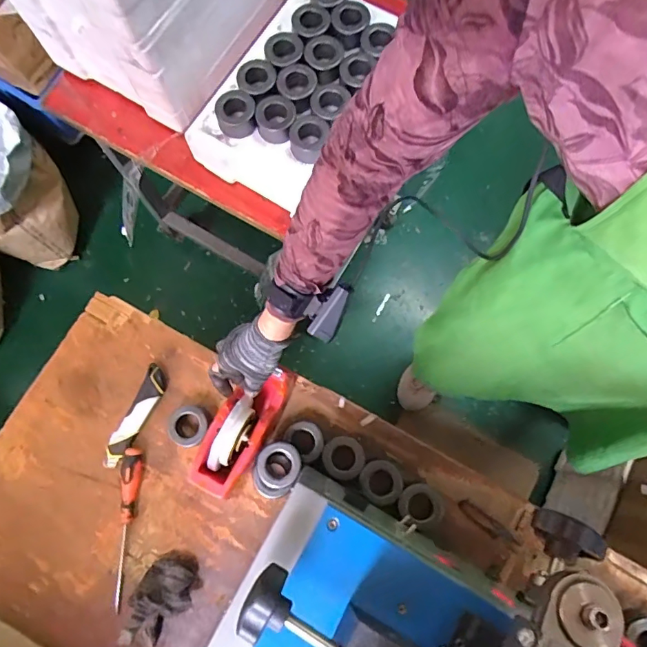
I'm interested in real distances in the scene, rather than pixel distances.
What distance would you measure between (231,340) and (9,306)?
109.1 centimetres

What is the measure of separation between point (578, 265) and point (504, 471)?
3.160 feet

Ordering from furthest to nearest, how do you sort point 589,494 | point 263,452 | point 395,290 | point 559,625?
point 395,290 > point 589,494 > point 263,452 > point 559,625

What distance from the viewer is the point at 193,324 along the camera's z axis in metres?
1.362

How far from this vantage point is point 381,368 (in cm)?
136.1

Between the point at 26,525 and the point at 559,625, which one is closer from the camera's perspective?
the point at 559,625

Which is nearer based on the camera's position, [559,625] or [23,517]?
[559,625]

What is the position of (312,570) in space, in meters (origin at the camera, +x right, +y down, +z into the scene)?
(-0.012, 0.257, 0.478)

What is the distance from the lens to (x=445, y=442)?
1.298 metres

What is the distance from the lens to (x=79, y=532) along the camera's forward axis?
2.169 ft

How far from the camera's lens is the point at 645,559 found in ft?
2.773

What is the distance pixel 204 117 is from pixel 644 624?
0.949 m

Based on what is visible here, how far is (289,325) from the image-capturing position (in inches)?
20.93

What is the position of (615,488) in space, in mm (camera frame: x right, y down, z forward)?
(623, 351, 1004)

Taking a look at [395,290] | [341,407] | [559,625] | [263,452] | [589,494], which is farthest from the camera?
[395,290]

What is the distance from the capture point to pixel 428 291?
1377mm

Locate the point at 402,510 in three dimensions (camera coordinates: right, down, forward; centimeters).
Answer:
(10.8, 25.6, 63.2)

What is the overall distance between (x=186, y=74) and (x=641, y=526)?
112.2cm

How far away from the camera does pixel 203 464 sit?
603 mm

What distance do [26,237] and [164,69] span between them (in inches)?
34.74

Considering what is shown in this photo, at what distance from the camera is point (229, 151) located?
710 mm

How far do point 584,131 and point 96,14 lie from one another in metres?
0.615
